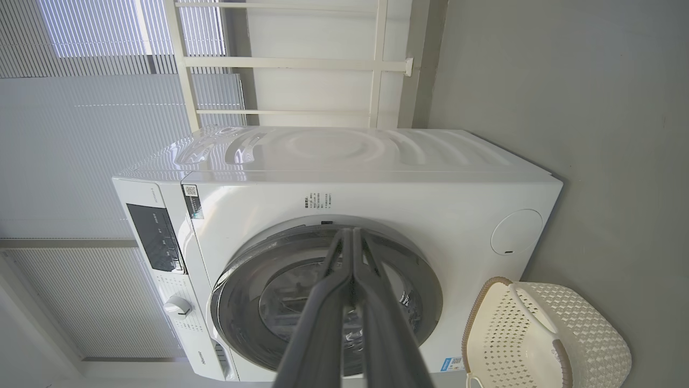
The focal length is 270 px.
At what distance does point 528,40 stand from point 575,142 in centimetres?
25.6

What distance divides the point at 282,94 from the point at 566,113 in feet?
3.017

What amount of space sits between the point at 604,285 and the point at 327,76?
101.3cm

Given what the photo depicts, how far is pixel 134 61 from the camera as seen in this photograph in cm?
101.2

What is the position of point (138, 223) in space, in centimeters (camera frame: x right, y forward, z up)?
(-33.8, 42.9, -5.5)

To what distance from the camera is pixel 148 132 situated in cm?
111.8

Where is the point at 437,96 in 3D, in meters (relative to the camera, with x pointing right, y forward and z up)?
(0.360, 0.976, 0.354)

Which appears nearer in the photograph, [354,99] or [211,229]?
[211,229]

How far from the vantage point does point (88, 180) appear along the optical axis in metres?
1.182

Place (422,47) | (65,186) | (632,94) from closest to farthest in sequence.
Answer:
1. (632,94)
2. (422,47)
3. (65,186)

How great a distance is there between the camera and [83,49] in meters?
0.986

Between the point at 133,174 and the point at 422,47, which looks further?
the point at 422,47

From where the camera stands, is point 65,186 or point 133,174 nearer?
point 133,174

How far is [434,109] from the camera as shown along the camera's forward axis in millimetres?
1001

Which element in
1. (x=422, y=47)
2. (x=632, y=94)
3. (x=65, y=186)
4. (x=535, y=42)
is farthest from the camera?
(x=65, y=186)

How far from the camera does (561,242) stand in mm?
460

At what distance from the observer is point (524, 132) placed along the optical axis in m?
0.558

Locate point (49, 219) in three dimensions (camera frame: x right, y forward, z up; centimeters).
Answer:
(-146.3, 124.9, -14.5)

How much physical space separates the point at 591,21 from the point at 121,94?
1468mm

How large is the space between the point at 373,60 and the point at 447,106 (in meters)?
0.340

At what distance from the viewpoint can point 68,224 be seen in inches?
50.03

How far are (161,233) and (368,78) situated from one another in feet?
3.021

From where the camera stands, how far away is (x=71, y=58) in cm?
99.3
